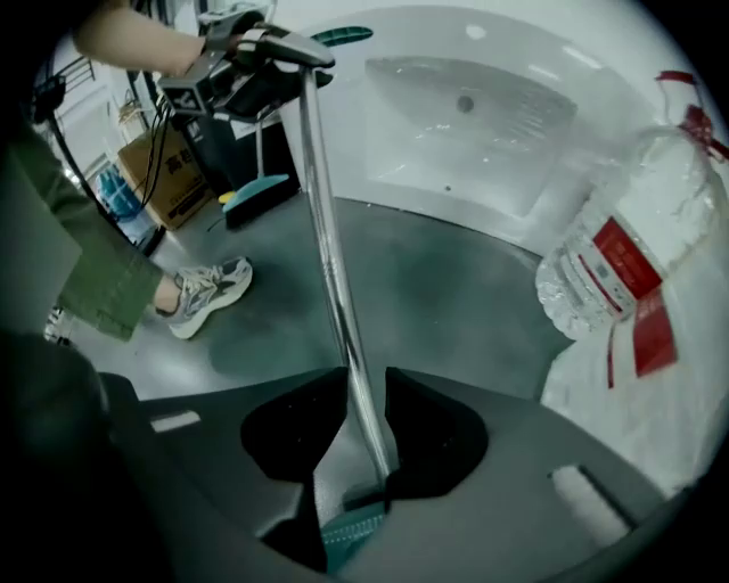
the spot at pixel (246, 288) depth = 36 cm
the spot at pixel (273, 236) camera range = 47 cm
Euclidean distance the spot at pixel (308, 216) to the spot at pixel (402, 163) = 32 cm
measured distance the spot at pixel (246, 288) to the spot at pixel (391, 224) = 41 cm
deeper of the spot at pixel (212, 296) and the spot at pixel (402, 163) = The spot at pixel (402, 163)
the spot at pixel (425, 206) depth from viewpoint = 46 cm
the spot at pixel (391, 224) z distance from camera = 46 cm
